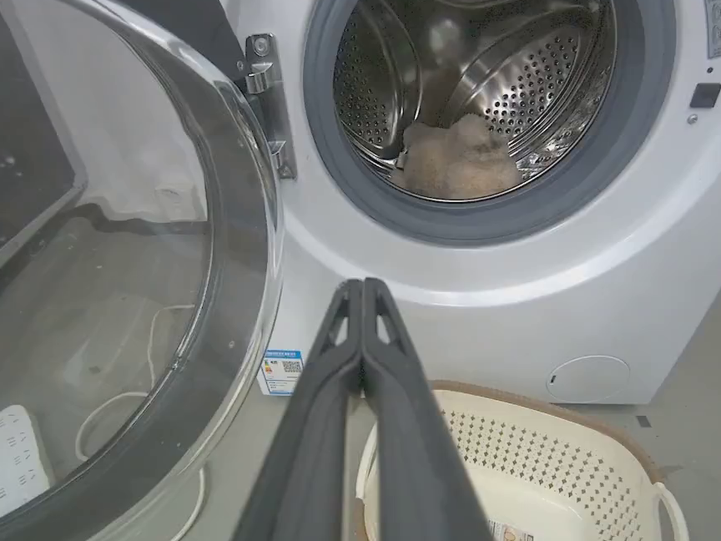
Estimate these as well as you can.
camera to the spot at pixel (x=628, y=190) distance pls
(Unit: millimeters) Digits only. 423
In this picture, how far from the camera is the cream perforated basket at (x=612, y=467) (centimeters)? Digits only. 46.3
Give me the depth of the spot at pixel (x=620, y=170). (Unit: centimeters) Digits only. 41.4
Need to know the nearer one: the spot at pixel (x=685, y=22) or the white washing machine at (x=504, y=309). spot at pixel (x=685, y=22)
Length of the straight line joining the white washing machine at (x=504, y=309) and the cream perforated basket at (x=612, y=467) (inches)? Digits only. 8.6
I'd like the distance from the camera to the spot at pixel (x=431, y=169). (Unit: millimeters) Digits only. 661
